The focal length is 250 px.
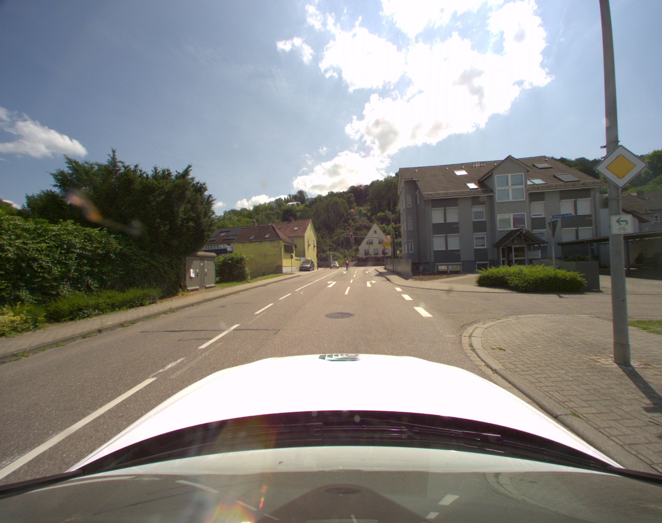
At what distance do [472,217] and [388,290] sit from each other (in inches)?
639

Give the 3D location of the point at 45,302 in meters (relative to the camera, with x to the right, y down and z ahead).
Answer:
(-8.38, 1.21, 7.14)

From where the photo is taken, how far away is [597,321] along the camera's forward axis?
5.58 m

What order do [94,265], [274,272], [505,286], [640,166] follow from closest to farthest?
[640,166], [94,265], [505,286], [274,272]

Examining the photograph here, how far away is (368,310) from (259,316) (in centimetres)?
323

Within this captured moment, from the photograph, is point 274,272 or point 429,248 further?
point 274,272

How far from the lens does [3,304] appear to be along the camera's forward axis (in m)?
6.28

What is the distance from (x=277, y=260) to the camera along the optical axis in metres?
34.2

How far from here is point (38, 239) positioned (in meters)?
6.76

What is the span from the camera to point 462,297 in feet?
31.9

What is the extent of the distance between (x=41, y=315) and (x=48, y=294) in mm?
1145

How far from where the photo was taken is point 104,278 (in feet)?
28.9

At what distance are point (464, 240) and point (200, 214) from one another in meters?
22.4

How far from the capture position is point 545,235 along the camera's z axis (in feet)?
75.6

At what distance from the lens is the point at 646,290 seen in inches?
388

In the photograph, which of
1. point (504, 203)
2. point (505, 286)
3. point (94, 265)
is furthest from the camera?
point (504, 203)

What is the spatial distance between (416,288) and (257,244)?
27421 mm

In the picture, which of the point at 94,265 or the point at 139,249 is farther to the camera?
the point at 139,249

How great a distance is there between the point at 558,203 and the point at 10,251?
110 ft

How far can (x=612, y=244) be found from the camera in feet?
69.5

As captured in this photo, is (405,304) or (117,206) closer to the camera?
(405,304)

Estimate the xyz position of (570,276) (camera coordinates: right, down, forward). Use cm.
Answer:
(969, 66, 1019)

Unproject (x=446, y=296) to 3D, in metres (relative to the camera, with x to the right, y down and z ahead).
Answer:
(4.51, 1.47, 10.11)
